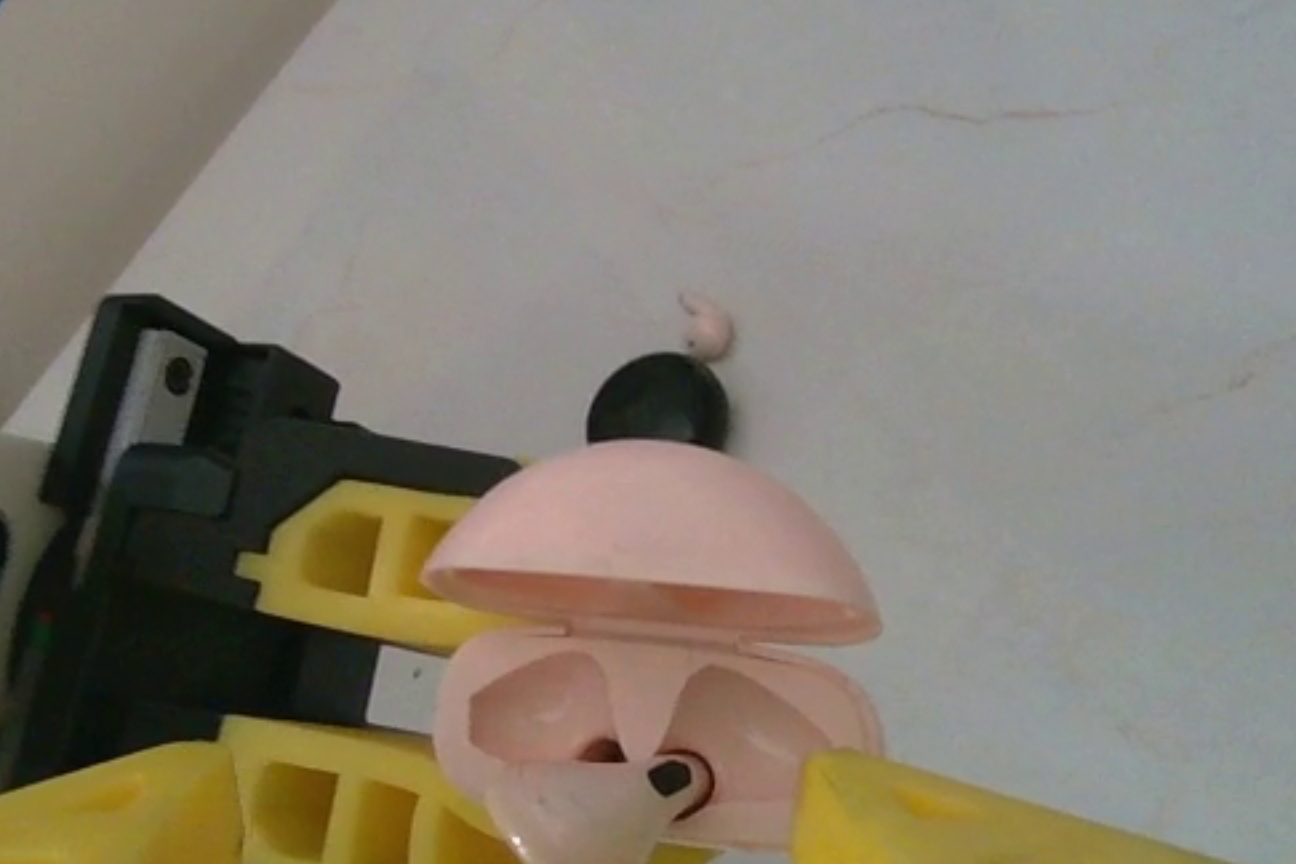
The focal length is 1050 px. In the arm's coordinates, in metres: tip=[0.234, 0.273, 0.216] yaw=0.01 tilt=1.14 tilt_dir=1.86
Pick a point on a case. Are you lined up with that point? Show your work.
Case: at (772, 716)
Where the gripper would land if lowered straight down: (594, 830)
Error right in the image ≈ 0.017 m
Error up in the image ≈ 0.011 m
Image right, in the arm's axes = (cos(yaw), sin(yaw)) = (cos(0.01), sin(0.01)) = (1.000, 0.010)
Image up, in the arm's axes = (-sin(yaw), cos(yaw)) = (-0.010, 1.000)
Move = error right × image right + error up × image up = 0.017 × (1.000, 0.010) + 0.011 × (-0.010, 1.000) = (0.017, 0.011) m
Target = tip + move = (0.234, 0.273) + (0.017, 0.011) = (0.251, 0.284) m
Distance to move = √(0.017² + 0.011²) = 0.02025 m
Lined up (within 0.02 m)? 0.02025 ≥ 0.02, so no
